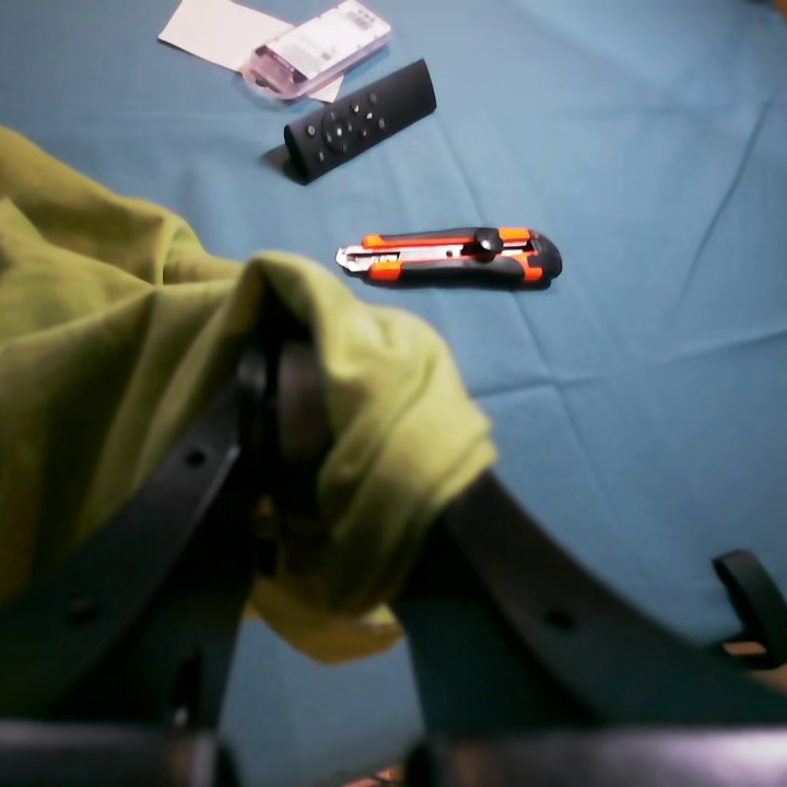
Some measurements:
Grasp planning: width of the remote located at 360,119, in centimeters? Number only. 3.9
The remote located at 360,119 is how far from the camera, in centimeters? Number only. 43.7
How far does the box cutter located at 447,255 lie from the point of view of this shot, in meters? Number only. 0.406
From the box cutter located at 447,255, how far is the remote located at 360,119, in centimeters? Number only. 12.4
